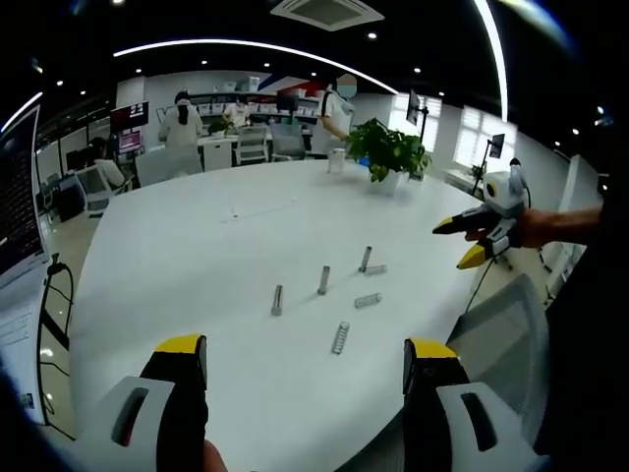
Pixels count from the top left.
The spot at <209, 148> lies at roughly 247cm from the camera.
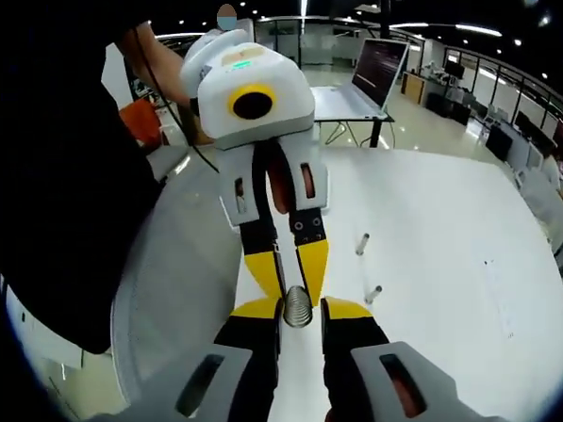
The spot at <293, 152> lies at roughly 14cm from the camera.
